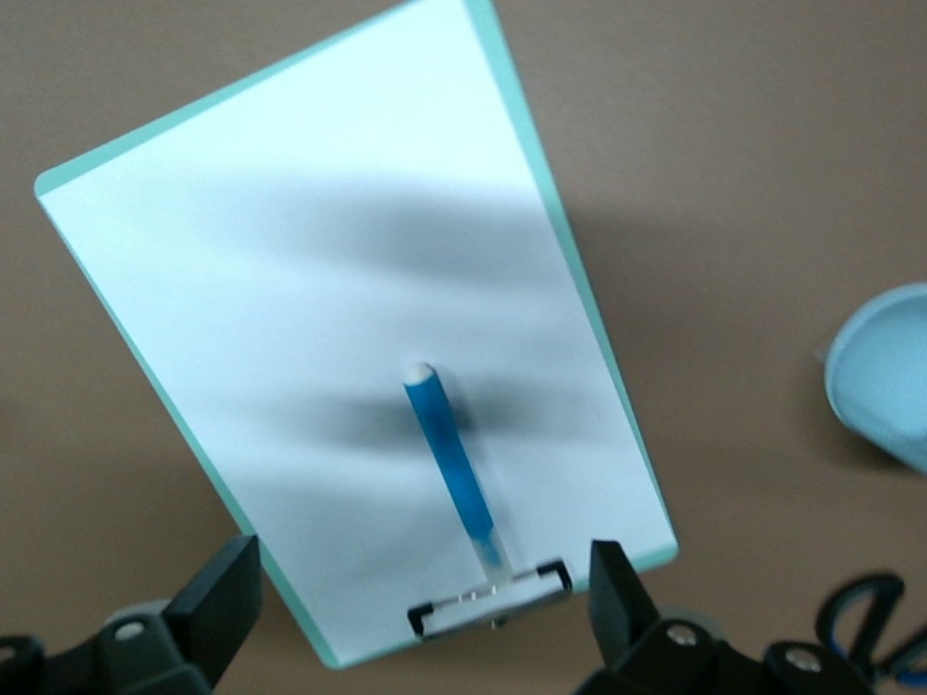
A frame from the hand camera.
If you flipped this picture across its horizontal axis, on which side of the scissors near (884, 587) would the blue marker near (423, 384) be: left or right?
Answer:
left
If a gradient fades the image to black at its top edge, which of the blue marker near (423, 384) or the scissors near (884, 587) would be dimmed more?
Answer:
the blue marker
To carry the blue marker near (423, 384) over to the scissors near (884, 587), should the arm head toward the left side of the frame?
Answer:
no
